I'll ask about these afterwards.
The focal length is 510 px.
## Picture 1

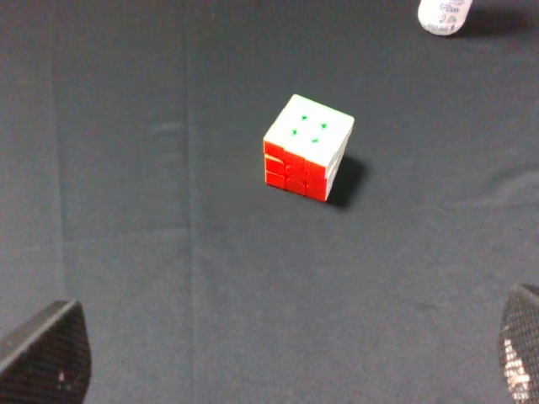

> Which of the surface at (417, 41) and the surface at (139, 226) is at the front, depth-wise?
Looks like the surface at (139, 226).
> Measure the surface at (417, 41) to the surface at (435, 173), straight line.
They're about 17.3 cm apart.
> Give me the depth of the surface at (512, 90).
Its depth is about 47.1 cm.
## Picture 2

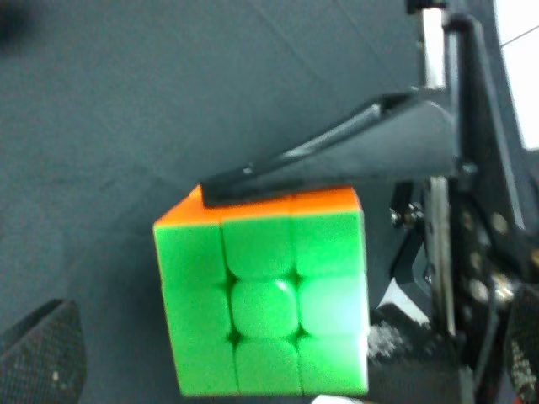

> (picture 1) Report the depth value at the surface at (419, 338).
32.7 cm.
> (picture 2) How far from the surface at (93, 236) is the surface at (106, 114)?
About 6.3 cm.
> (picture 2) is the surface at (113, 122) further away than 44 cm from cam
No
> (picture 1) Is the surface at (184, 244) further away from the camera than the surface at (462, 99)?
No
